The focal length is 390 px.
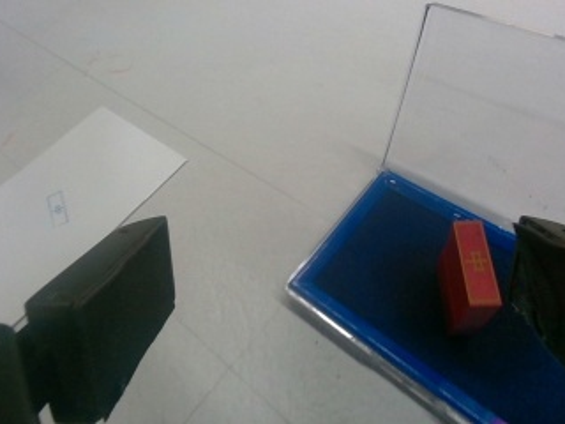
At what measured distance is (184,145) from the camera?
269mm

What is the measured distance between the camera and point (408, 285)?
172 mm

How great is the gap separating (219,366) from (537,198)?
185 mm

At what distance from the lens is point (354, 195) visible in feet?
0.725

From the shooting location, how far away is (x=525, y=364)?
14.6 centimetres

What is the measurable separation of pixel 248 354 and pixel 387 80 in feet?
0.661

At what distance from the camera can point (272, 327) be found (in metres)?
0.190

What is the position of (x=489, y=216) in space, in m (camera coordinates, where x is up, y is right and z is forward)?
(-0.002, 0.110, 0.197)

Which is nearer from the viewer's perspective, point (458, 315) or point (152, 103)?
point (458, 315)

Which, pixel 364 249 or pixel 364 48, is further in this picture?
pixel 364 48

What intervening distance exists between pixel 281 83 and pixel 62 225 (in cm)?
17.7

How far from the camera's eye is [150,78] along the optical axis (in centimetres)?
31.9

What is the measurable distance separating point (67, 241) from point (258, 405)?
15.7 cm

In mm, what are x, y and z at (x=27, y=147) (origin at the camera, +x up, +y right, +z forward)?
(49, -193, 301)

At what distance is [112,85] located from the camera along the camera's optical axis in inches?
12.74

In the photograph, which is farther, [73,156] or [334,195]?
[73,156]

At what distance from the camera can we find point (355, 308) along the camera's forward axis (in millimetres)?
171

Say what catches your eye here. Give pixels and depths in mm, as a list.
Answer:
- red stamp block (470,274): 128 mm
